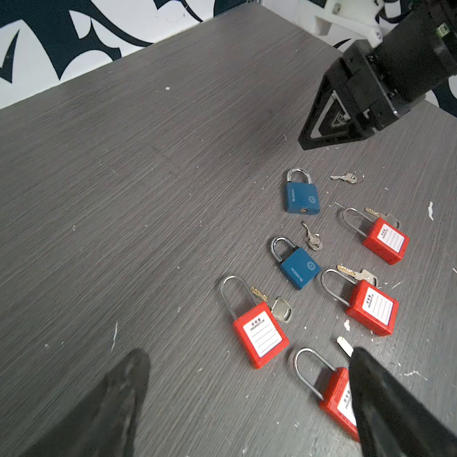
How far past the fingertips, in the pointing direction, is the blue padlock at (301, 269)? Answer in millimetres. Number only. 177
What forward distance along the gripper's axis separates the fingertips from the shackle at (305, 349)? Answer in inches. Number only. 4
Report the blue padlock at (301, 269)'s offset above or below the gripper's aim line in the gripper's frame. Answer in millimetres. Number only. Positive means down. 93
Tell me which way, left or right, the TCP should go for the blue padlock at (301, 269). right
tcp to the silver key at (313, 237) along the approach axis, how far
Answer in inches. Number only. 9
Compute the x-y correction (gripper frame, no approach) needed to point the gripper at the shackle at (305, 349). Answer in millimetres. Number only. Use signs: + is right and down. 63, 136
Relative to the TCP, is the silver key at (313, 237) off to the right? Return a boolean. true
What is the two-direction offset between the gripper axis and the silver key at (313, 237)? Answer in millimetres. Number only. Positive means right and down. 92, 81
